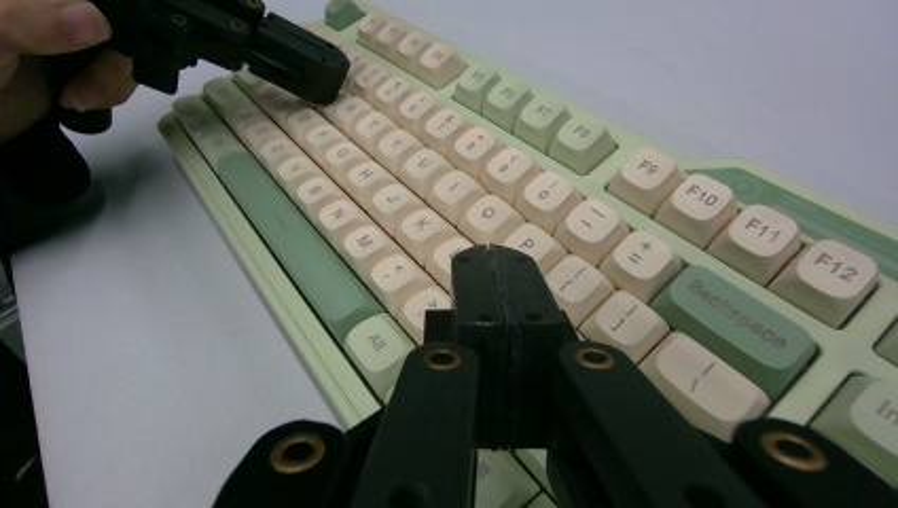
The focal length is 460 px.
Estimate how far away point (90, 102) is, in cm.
20.8
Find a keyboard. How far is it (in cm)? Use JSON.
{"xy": [714, 271], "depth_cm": 13.2}
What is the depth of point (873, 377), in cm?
10.8
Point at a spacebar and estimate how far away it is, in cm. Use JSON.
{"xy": [337, 297], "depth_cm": 15.2}
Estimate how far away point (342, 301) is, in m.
0.151
